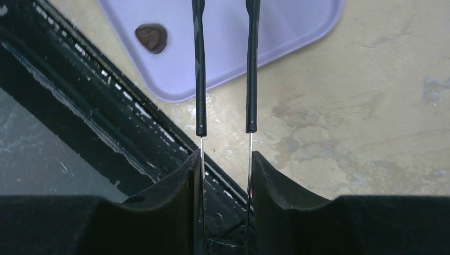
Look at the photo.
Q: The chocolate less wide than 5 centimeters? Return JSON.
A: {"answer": true}
